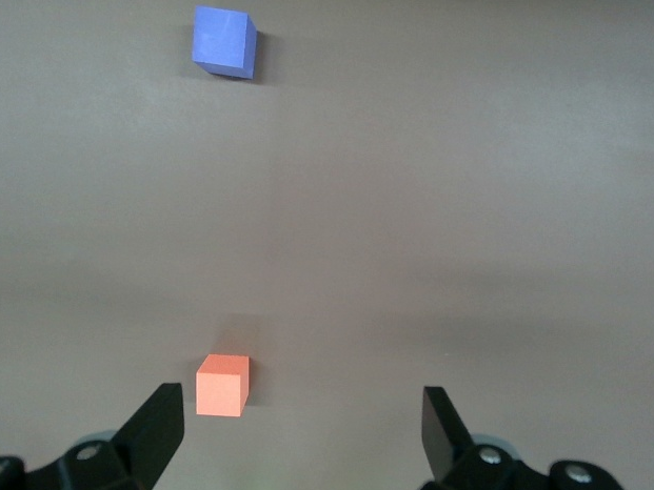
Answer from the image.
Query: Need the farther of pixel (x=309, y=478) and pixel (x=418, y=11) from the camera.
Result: pixel (x=309, y=478)
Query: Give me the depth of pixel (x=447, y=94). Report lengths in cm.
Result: 53.7 cm
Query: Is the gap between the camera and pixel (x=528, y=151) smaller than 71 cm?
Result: yep
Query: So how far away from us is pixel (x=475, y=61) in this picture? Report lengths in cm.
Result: 52.9 cm
